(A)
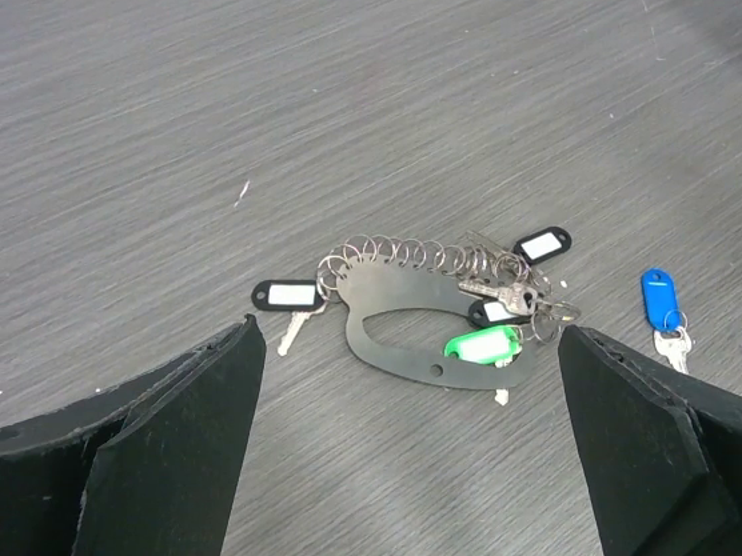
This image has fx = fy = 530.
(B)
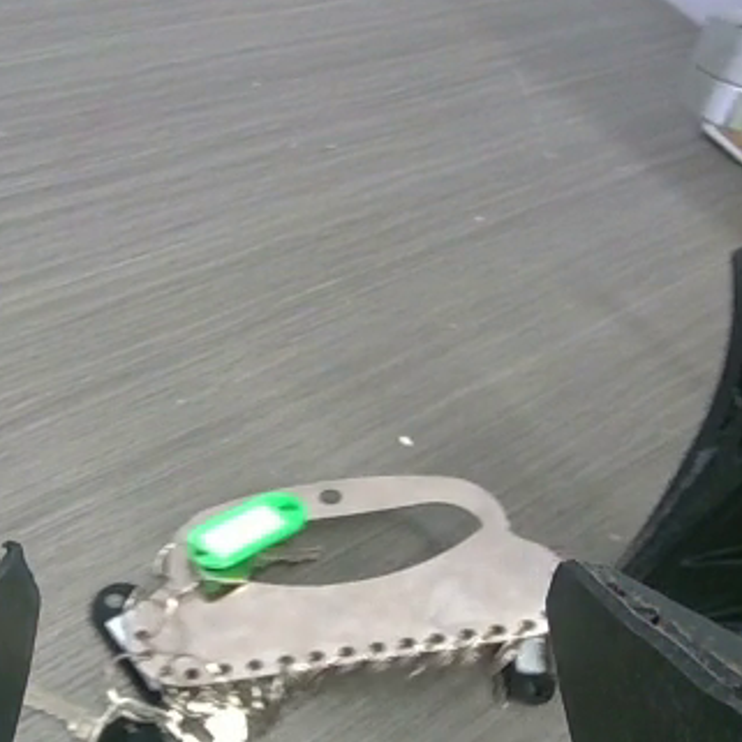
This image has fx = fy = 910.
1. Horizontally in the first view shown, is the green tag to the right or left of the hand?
right
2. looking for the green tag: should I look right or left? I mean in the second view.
left
